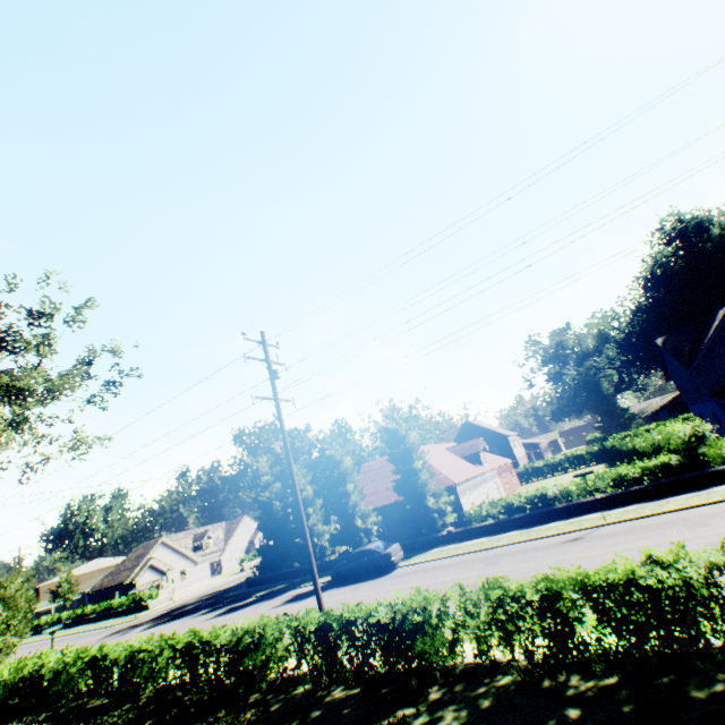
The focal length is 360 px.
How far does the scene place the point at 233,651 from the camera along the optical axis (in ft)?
37.8

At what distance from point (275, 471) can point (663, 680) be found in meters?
32.3

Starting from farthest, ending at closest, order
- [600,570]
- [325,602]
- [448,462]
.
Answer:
[448,462] > [325,602] > [600,570]

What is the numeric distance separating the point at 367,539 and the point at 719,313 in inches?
1562

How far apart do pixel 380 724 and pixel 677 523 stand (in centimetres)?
1401

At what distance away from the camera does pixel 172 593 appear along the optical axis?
1640 inches

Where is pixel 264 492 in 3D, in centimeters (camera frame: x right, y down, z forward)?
(-949, 1257, 3512)

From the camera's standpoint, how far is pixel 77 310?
71.3 feet

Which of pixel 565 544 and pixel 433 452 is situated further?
pixel 433 452

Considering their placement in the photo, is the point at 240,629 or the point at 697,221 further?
the point at 697,221

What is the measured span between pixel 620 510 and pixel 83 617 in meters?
60.6

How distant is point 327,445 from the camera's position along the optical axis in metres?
33.1

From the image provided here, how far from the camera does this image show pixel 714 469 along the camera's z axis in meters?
18.2

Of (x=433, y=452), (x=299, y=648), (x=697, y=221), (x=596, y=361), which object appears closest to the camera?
(x=299, y=648)

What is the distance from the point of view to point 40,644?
39875 millimetres

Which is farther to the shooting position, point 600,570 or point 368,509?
point 368,509

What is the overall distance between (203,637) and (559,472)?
160 ft

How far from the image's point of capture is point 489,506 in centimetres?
2470

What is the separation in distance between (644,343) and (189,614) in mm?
61183

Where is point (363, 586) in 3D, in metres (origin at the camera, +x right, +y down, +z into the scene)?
(0.03, 12.55, 20.33)

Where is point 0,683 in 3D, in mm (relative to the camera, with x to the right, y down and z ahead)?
(-18627, 16528, 18656)

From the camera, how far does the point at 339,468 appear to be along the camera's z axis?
30469 millimetres

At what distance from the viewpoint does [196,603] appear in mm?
33750
